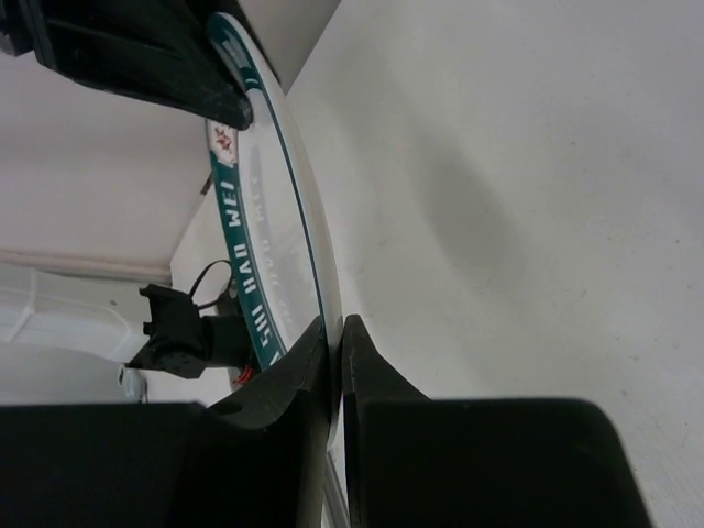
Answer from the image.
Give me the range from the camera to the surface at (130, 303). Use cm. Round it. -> 43 cm
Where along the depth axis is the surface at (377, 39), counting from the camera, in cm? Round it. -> 42 cm
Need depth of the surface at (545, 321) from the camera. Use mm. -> 264 mm
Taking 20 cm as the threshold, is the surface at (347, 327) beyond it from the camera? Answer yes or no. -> no
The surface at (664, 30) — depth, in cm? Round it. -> 23 cm
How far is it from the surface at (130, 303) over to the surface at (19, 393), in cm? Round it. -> 62 cm
